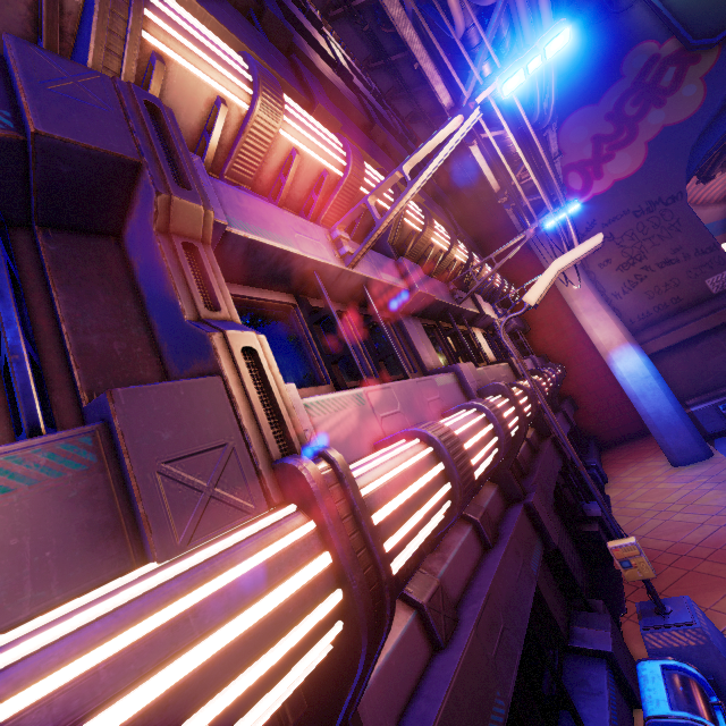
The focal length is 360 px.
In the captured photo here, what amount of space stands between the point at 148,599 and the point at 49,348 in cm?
163

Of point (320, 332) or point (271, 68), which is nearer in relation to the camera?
point (320, 332)

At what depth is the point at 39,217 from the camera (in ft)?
7.18

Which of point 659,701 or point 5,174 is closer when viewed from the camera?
point 5,174

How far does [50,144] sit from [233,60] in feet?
9.15

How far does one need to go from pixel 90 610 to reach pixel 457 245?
10453 mm

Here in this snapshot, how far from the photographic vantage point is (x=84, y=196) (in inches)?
88.4

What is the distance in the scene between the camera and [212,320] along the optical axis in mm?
2229

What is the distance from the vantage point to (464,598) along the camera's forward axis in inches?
148

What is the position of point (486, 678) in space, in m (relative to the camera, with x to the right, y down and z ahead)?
(1.02, 2.62, 3.01)

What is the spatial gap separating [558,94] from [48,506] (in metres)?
22.8

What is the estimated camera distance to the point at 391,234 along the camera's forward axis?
709cm

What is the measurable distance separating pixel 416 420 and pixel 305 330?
5.68 feet

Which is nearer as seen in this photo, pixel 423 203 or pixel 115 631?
pixel 115 631

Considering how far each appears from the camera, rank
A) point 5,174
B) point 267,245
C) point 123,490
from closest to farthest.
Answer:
point 123,490, point 5,174, point 267,245

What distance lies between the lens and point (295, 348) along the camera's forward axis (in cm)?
438

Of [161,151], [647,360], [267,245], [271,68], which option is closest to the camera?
[161,151]

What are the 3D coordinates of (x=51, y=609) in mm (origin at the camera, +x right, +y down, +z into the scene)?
(-1101, 872, 1283)

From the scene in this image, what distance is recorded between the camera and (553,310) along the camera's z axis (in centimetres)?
1916

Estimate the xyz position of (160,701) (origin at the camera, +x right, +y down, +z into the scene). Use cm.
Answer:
(-61, 101, 109)

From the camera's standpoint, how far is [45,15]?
2.62m

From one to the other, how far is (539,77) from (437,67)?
308 centimetres

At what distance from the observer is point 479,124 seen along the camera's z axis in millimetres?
9273
